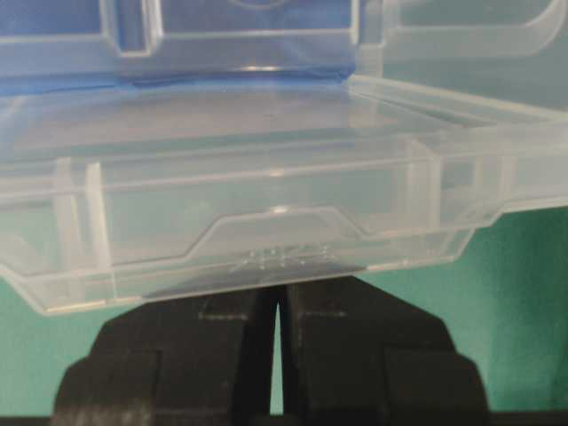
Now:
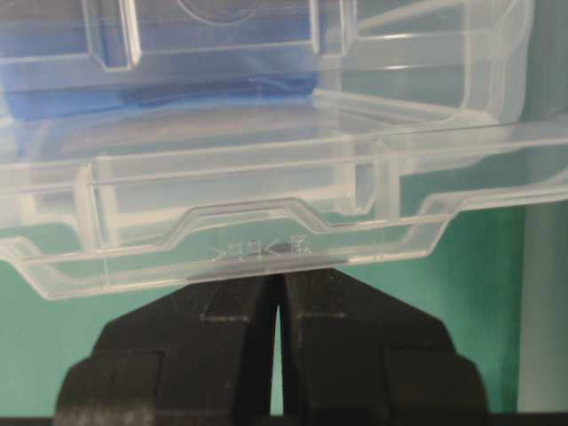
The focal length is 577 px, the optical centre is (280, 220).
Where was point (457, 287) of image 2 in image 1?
[511, 292]
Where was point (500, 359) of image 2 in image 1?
[554, 371]
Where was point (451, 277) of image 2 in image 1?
[504, 280]
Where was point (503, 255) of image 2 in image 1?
[565, 256]
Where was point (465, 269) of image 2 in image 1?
[521, 271]
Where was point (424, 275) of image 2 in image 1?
[475, 278]
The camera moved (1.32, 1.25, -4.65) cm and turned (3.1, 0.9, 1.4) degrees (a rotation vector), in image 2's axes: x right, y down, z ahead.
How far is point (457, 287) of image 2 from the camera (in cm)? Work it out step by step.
Same point in image 1: (511, 292)
Lens distortion: small
Corrected for the turn = (511, 292) rotated by (-3.1, -0.9, -1.4) degrees = (504, 318)
Shift in x = 504 - 457 = 47 px
Pixels from centre = 504 - 280 = 224 px
Depth = (focal length * move right - pixels from centre * move ahead) / shift = (577 * 1.32 - 224 * (-4.65)) / 47 = (761.64 - (-1041.6)) / 47 = 1803.24 / 47 = 38.4 cm
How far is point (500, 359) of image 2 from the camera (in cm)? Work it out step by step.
Same point in image 1: (554, 371)
Lens distortion: small
Corrected for the turn = (554, 371) rotated by (-3.1, -0.9, -1.4) degrees = (551, 397)
Shift in x = 551 - 500 = 51 px
Pixels from centre = 551 - 280 = 271 px
Depth = (focal length * move right - pixels from centre * move ahead) / shift = (577 * 1.32 - 271 * (-4.65)) / 51 = (761.64 - (-1260.15)) / 51 = 2021.79 / 51 = 39.6 cm
